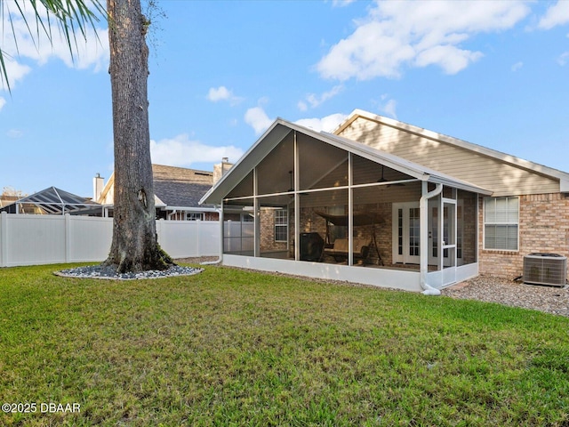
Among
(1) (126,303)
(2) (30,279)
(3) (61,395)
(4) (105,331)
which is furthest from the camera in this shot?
(2) (30,279)

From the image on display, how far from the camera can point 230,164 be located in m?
20.0

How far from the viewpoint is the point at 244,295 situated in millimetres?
6414

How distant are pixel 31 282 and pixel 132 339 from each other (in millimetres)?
5314

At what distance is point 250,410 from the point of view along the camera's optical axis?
8.34 ft

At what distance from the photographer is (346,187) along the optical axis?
8336 mm

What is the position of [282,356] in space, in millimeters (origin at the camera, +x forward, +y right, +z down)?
(3504, -24, 1520)

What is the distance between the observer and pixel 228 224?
12.1 metres

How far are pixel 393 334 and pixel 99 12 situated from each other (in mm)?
4239

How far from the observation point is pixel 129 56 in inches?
356

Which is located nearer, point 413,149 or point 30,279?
point 30,279

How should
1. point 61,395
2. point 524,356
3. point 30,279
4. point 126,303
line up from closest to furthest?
point 61,395 < point 524,356 < point 126,303 < point 30,279

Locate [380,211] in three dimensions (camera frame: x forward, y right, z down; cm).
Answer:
(1070, 311, -7)

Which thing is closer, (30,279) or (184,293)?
(184,293)

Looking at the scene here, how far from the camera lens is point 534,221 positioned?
8320mm

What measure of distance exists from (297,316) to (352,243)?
4051 millimetres

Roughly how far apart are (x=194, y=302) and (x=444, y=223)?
587 centimetres

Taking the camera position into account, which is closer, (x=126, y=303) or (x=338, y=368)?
(x=338, y=368)

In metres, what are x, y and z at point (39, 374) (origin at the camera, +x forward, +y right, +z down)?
(3.08, -2.29, 1.50)

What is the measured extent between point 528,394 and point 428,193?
465cm

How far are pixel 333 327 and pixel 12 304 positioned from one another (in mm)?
5406

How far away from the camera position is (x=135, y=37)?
9.16m

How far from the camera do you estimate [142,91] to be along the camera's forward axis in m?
9.35
